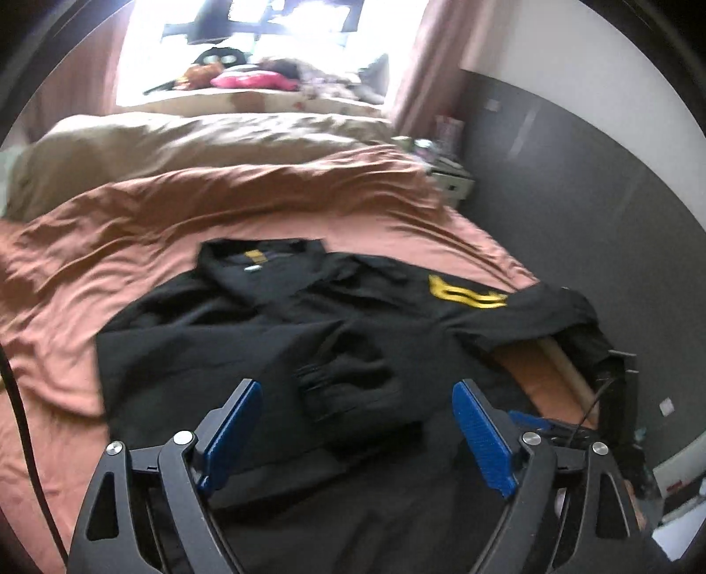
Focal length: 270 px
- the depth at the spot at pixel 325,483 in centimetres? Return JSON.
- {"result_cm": 22.8}
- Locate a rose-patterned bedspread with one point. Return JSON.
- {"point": null}
